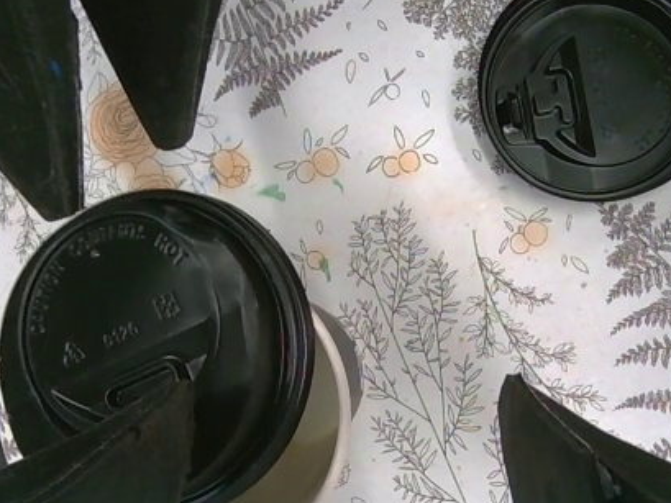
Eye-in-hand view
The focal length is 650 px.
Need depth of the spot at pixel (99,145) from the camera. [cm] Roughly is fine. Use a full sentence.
The camera sees the spot at pixel (99,145) at a depth of 31 centimetres.
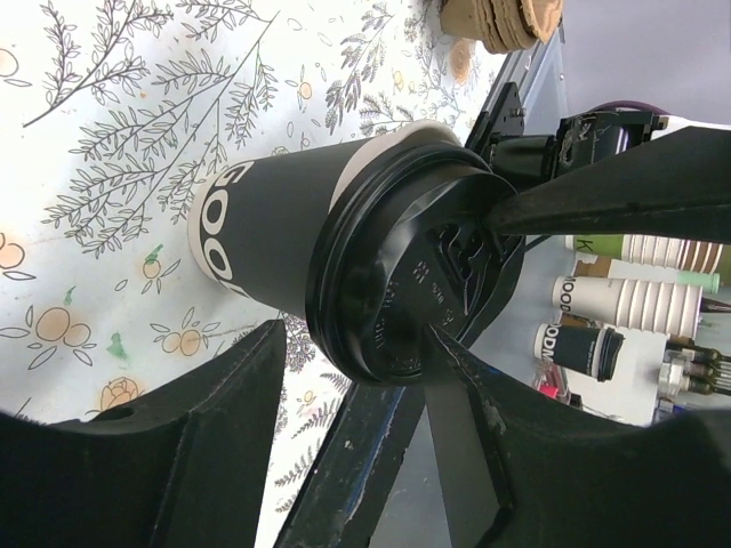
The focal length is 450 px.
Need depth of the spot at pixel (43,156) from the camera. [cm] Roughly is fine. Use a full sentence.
The camera sees the spot at pixel (43,156) at a depth of 16 centimetres.
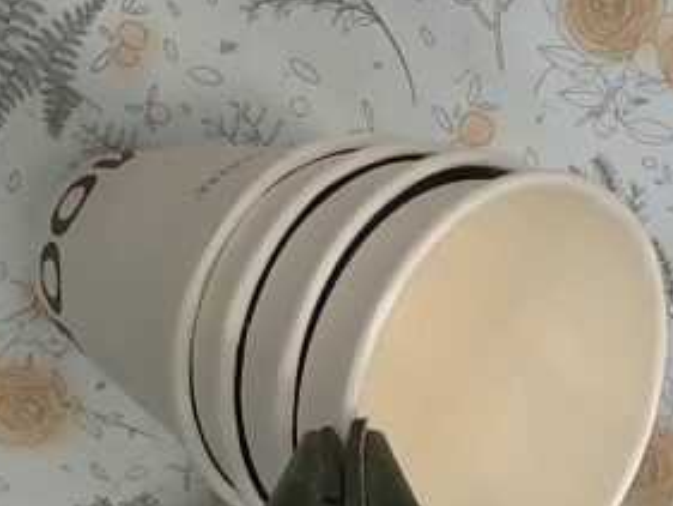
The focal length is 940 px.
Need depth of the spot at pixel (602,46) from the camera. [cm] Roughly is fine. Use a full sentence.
The camera sees the spot at pixel (602,46) at a depth of 33 centimetres.
